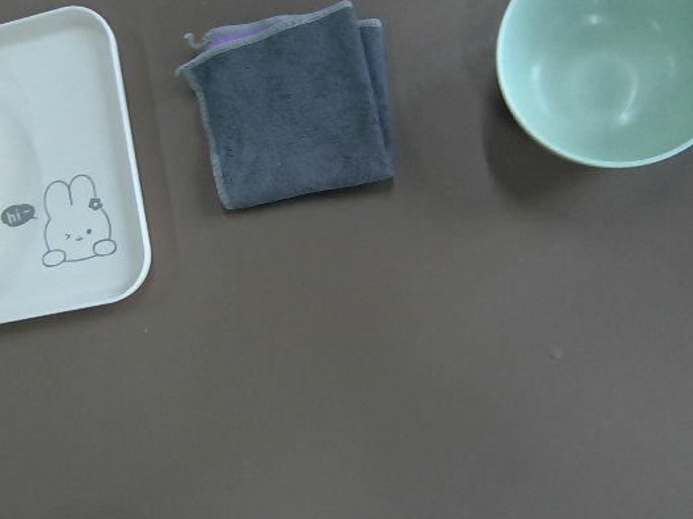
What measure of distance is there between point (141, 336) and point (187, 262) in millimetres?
64

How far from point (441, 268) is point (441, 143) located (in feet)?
0.28

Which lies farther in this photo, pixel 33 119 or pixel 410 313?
pixel 33 119

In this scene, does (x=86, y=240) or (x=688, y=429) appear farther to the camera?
(x=86, y=240)

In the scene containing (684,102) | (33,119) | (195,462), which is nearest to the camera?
(684,102)

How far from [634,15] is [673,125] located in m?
0.08

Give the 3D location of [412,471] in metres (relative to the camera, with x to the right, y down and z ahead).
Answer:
(0.044, 0.143, 0.408)

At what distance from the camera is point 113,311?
17.56 inches

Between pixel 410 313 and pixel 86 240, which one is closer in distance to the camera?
pixel 410 313

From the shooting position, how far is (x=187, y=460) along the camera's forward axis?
0.43 m

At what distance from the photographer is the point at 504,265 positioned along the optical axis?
407mm

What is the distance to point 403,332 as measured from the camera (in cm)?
41.4

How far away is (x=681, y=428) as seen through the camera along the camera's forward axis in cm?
38.5

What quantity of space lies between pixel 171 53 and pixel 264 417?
27.1 centimetres

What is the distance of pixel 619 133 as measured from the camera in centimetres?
39.6

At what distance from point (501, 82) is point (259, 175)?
170 millimetres

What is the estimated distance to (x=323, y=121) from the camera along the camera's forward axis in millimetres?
422

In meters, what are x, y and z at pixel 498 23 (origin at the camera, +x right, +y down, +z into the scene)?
(0.103, -0.160, 0.417)

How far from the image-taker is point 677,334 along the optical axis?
15.28 inches

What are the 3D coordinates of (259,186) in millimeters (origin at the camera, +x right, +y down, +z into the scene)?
(-60, -51, 423)

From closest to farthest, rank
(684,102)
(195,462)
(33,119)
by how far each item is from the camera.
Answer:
(684,102)
(195,462)
(33,119)

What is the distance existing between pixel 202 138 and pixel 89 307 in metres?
0.15

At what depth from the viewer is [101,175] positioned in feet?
1.48
